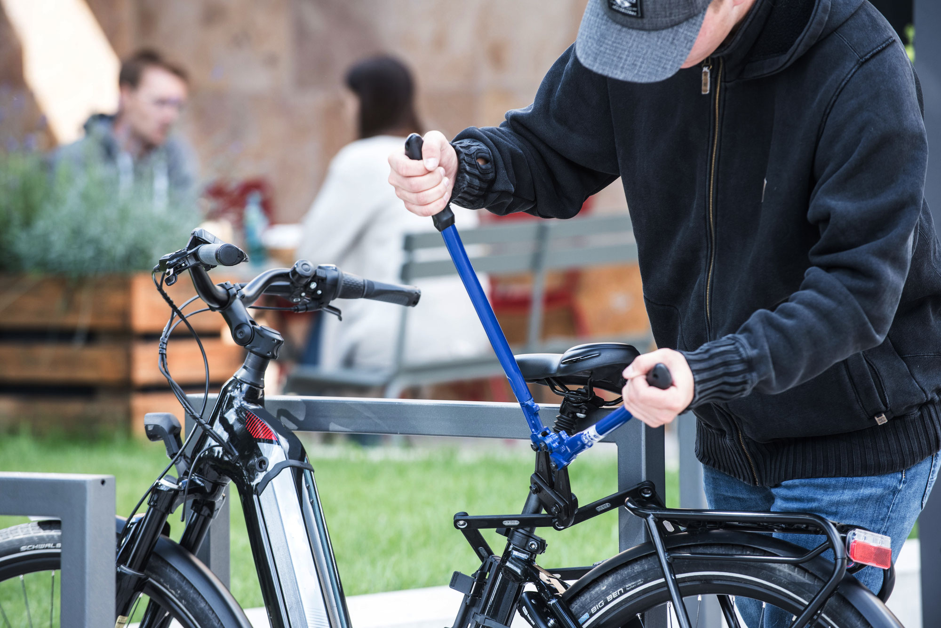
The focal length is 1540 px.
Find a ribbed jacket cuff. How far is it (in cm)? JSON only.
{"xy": [719, 371], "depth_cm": 217.8}
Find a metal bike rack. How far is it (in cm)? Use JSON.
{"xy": [442, 422], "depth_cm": 290.0}
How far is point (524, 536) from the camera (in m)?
2.583
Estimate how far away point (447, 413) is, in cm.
290.0
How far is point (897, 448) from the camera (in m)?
2.499
